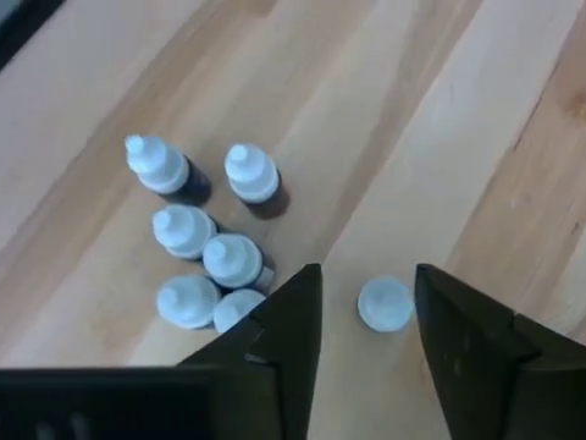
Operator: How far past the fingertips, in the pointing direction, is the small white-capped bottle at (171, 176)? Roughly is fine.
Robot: 4cm
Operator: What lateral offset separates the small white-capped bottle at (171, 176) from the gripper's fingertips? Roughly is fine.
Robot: 7cm to the left
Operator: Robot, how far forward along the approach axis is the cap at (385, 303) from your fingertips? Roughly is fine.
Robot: 3cm
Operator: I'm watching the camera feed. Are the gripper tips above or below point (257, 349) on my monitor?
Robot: above
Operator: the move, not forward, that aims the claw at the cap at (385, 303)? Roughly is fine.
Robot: 1cm to the right, then 3cm down
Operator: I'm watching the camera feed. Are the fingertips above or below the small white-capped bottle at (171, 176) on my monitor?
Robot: below
